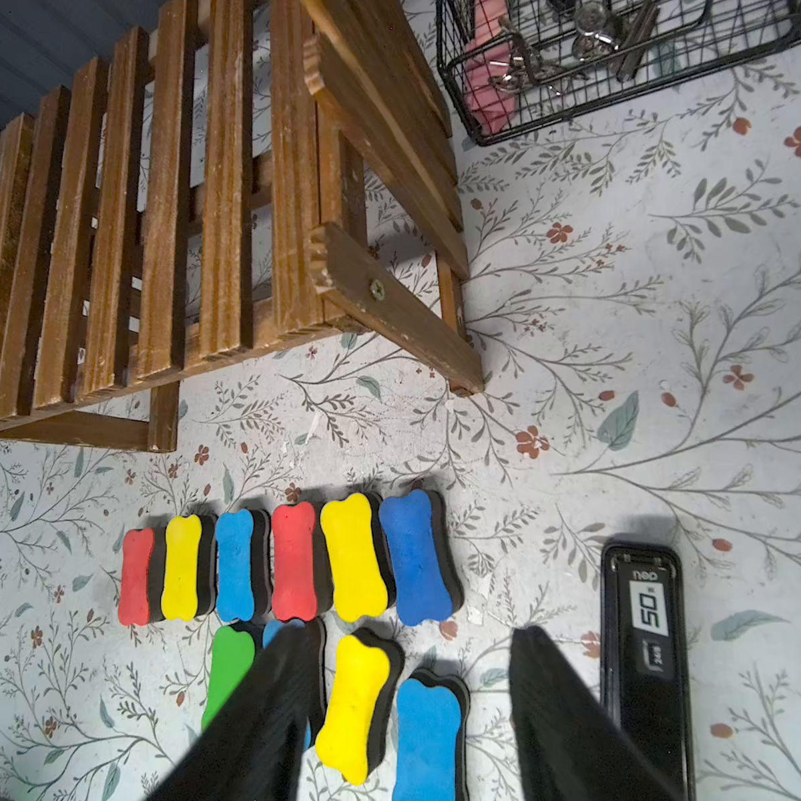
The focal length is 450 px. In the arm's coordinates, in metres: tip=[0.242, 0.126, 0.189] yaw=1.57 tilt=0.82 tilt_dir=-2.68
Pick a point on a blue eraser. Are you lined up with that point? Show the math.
Blue eraser: at (431, 596)
Spot straight below the gripper: (556, 567)
Offset right in the image ≈ -0.068 m
Offset up in the image ≈ -0.016 m
Image right, in the arm's axes = (cos(yaw), sin(yaw)) = (cos(1.57), sin(1.57)) = (0.001, 1.000)
Image up, in the arm's axes = (-sin(yaw), cos(yaw)) = (-1.000, 0.001)
Move = offset right · image right + offset up · image up = -0.068 · (0.001, 1.000) + (-0.016) · (-1.000, 0.001) = (0.016, -0.068) m
Goal = tip + move = (0.242, 0.126) + (0.016, -0.068) = (0.258, 0.058) m
Length of the move = √(0.016² + (-0.068)²) = 0.070 m
Lined up (within 0.02 m)? 0.070 ≥ 0.02, so no
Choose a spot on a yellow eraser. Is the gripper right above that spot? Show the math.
Yellow eraser: at (347, 515)
Spot straight below the gripper: (556, 567)
Offset right in the image ≈ -0.129 m
Offset up in the image ≈ 0.026 m
Image right, in the arm's axes = (cos(yaw), sin(yaw)) = (cos(1.57), sin(1.57)) = (0.001, 1.000)
Image up, in the arm's axes = (-sin(yaw), cos(yaw)) = (-1.000, 0.001)
Move = offset right · image right + offset up · image up = -0.129 · (0.001, 1.000) + 0.026 · (-1.000, 0.001) = (-0.026, -0.129) m
Goal = tip + move = (0.242, 0.126) + (-0.026, -0.129) = (0.216, -0.003) m
Length of the move = √((-0.026)² + (-0.129)²) = 0.132 m
Lined up (within 0.02 m)? 0.132 ≥ 0.02, so no
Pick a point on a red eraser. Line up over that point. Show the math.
Red eraser: at (137, 543)
Spot straight below the gripper: (556, 567)
Offset right in the image ≈ -0.336 m
Offset up in the image ≈ 0.003 m
Image right, in the arm's axes = (cos(yaw), sin(yaw)) = (cos(1.57), sin(1.57)) = (0.001, 1.000)
Image up, in the arm's axes = (-sin(yaw), cos(yaw)) = (-1.000, 0.001)
Move = offset right · image right + offset up · image up = -0.336 · (0.001, 1.000) + 0.003 · (-1.000, 0.001) = (-0.003, -0.336) m
Goal = tip + move = (0.242, 0.126) + (-0.003, -0.336) = (0.239, -0.210) m
Length of the move = √((-0.003)² + (-0.336)²) = 0.336 m
Lined up to begin with (within 0.02 m)? 0.336 ≥ 0.02, so no
